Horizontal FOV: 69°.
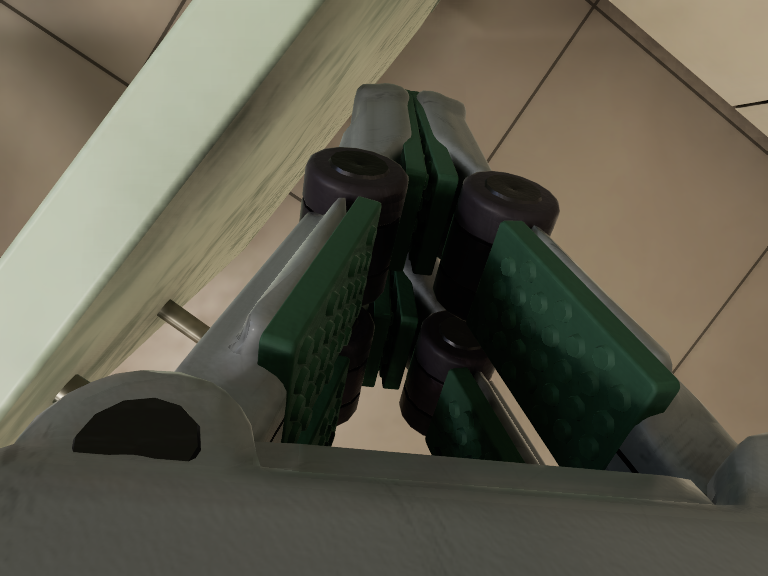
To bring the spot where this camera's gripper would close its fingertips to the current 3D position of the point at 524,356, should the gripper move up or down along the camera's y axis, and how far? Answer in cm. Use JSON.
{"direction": "down", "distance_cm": 2.5}

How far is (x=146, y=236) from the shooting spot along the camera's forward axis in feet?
0.360

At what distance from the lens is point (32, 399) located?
12.5 cm

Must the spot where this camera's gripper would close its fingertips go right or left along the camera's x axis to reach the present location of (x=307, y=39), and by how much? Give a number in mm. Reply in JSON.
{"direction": "left", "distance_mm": 18}

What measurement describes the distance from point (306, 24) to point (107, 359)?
0.151m

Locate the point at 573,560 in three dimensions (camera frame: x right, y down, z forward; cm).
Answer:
(1.2, 1.7, 3.5)

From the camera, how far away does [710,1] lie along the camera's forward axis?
0.576 m

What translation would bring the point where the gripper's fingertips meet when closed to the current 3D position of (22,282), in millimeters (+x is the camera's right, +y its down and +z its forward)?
(-71, 15, -23)

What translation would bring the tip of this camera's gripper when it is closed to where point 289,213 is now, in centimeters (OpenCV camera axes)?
(-13.5, -8.9, 65.4)

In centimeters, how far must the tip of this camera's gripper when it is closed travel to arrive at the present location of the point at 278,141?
8.6

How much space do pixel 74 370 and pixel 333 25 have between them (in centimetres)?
11.2

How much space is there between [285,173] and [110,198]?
0.844ft

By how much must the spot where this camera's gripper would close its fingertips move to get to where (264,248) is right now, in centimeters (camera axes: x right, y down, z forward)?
(-17.1, -4.0, 65.9)

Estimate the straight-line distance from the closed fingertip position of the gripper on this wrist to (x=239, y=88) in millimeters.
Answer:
44

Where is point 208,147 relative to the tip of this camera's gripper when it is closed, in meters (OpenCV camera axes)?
(-0.035, -0.011, -0.023)

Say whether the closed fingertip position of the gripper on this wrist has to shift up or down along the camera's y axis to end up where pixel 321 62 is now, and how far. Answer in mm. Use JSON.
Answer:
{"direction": "up", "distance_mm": 46}

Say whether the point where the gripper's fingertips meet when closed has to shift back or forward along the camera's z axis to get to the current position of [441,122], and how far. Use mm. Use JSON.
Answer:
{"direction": "back", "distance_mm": 19}

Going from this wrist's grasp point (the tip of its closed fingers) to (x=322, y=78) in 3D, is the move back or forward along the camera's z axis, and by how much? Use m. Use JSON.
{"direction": "forward", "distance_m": 0.052}

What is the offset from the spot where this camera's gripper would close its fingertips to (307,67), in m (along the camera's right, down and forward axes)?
(-0.021, -0.039, 0.010)

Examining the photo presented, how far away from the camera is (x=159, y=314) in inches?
9.91
